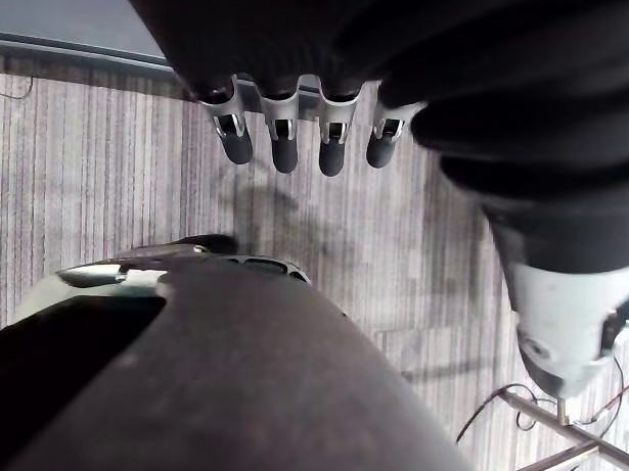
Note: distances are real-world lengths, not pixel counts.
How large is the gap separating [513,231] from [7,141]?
2.274 feet

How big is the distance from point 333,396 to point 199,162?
1.865 feet

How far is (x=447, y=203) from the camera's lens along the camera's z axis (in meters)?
0.715

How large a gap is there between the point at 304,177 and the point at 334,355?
55.6 cm

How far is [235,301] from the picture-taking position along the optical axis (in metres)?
0.117

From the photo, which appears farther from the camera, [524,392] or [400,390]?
[524,392]

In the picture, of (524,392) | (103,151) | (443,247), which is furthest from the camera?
(524,392)

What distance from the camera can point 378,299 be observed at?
66.9 centimetres

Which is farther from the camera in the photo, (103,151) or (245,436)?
(103,151)

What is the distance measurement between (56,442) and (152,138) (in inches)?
22.89

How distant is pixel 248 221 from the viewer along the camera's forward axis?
0.599m

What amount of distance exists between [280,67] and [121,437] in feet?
0.302

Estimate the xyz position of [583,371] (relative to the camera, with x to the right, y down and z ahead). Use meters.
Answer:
(0.100, 0.051, 0.112)

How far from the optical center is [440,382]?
0.714 meters

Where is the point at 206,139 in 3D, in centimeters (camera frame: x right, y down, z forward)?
(-19.8, -17.6, 57.9)

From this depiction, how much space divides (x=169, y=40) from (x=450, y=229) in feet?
2.406

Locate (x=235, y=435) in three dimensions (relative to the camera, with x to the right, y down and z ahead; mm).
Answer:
(-17, 44, 68)

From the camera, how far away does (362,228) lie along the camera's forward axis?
2.166 ft

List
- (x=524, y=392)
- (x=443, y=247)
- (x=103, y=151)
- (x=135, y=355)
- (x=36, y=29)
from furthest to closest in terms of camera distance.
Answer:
(x=524, y=392) > (x=443, y=247) > (x=103, y=151) > (x=36, y=29) > (x=135, y=355)

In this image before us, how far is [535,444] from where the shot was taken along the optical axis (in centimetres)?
80.5

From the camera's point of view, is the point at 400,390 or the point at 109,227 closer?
the point at 400,390

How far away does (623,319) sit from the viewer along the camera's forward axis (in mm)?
91

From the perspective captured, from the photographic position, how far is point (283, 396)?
0.078 meters
